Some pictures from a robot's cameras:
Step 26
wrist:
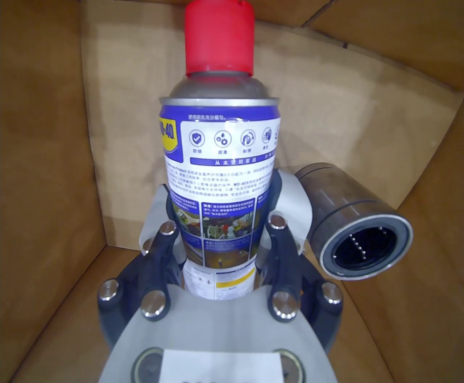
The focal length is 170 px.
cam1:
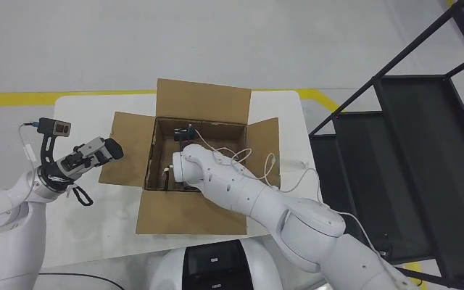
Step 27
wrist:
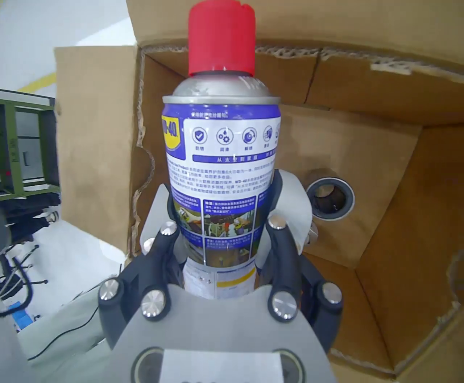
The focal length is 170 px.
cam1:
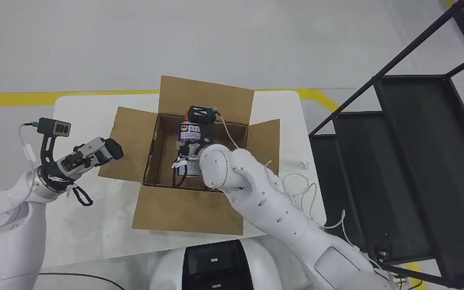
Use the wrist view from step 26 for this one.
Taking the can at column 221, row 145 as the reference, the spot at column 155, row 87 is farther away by 4.1 centimeters.
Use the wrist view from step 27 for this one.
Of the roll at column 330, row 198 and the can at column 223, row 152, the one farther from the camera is the roll.
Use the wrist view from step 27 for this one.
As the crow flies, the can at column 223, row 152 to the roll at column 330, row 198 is 19.8 centimeters.
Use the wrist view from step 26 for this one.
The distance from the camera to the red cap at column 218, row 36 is 6.7 centimeters.
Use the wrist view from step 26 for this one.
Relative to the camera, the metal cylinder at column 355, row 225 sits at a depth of 7.9 centimeters.
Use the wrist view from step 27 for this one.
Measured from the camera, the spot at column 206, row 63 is 7.2 centimeters away.
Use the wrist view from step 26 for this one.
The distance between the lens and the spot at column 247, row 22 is 6.8 centimeters.
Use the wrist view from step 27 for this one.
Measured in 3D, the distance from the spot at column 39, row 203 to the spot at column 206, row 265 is 204.4 centimeters.
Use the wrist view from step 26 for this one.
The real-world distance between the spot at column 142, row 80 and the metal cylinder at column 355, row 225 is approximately 14.8 centimeters.
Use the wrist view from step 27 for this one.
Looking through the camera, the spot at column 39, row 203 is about 140.0 centimeters away.
